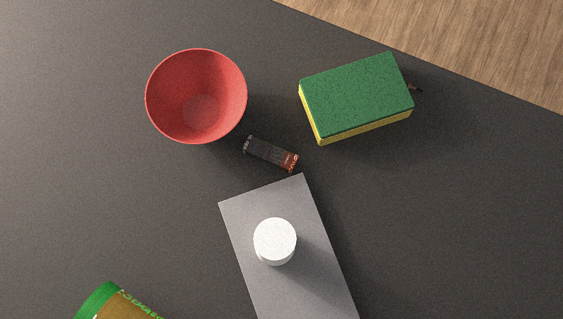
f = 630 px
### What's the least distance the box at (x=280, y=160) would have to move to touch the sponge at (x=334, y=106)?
roughly 3cm

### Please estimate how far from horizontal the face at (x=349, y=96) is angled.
roughly 0°

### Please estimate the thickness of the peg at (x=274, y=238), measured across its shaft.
roughly 4cm

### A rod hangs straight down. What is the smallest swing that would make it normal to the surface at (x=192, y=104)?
roughly 0°

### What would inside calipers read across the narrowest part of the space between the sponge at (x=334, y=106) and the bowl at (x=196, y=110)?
roughly 6cm

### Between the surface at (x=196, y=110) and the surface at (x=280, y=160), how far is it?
roughly 11cm

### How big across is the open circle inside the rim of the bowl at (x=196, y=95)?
roughly 10cm

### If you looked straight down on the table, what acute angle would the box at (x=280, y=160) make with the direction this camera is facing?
roughly 67°

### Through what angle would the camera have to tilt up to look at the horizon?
roughly 74°

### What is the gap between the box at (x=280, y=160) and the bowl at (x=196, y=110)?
roughly 2cm

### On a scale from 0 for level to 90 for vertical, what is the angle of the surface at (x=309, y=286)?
roughly 0°

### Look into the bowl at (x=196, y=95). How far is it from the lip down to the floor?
roughly 5cm

